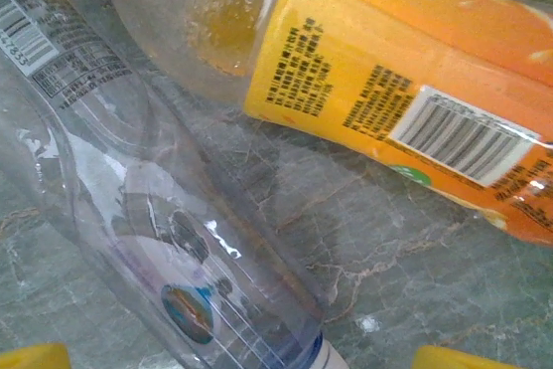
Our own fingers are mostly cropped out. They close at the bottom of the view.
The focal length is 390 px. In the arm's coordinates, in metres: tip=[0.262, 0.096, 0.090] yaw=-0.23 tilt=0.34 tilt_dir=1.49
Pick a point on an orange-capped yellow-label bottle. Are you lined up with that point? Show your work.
Orange-capped yellow-label bottle: pixel (426, 76)
Where the gripper would land: (245, 315)
Gap right in the image ~ 0.047 m
Gap up in the image ~ 0.071 m
Image right, in the arm's axes = (cos(yaw), sin(yaw)) = (cos(-0.23), sin(-0.23)) = (0.974, -0.228)
Image up, in the arm's axes = (-sin(yaw), cos(yaw)) = (0.228, 0.974)
Move = gap right * image right + gap up * image up = 0.047 * (0.974, -0.228) + 0.071 * (0.228, 0.974) = (0.062, 0.058) m
Goal = tip + move = (0.262, 0.096) + (0.062, 0.058) = (0.324, 0.154) m
Length of the move = sqrt(0.062**2 + 0.058**2) = 0.085 m
Lined up (within 0.02 m)? 0.085 >= 0.02, so no
